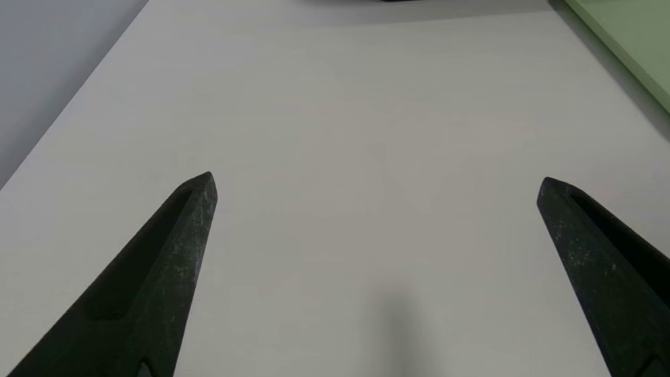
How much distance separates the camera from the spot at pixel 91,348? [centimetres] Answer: 6.8
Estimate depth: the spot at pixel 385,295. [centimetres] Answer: 19.9
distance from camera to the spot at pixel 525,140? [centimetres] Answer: 26.8
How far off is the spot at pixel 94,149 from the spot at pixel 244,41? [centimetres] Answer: 17.3
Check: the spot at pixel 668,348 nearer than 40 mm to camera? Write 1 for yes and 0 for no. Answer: 0
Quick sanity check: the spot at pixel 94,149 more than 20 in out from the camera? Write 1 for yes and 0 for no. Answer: 0
